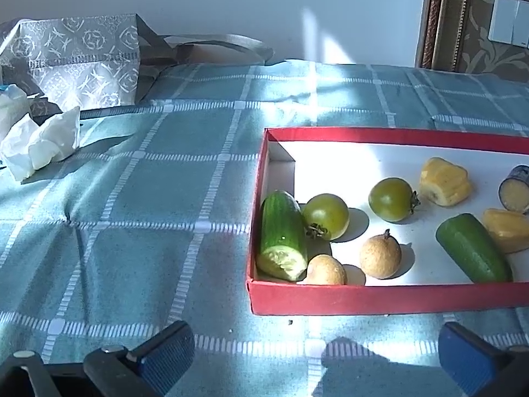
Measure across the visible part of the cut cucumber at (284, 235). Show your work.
Real size ≈ 3.0 cm
Opposite edges: (260, 233), (305, 238)
Apparent size = √((305 - 260)² + (238 - 233)²) = 45 px
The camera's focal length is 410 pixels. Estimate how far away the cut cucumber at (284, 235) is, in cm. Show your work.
Distance = focal length × real size / apparent size = 410 × 3.0 / 45 = 27.3 cm
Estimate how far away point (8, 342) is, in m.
0.214
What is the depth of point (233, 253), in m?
0.293
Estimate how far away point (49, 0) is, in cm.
60.2
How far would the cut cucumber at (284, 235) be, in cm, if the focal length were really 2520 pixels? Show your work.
Distance = focal length × real size / apparent size = 2520 × 3.0 / 45 = 168.0 cm
